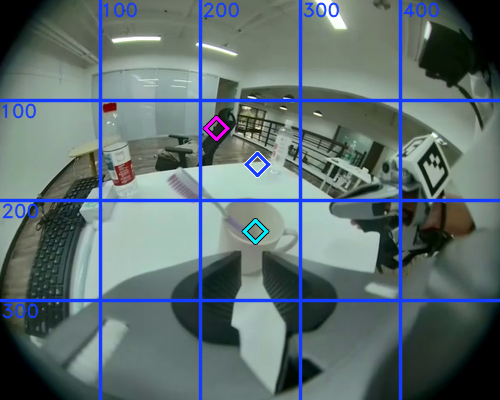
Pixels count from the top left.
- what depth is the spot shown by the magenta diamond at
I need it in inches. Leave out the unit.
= 49.0
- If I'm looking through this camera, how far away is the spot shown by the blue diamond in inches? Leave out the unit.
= 22.0
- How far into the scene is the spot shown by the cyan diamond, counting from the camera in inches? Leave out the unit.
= 7.8
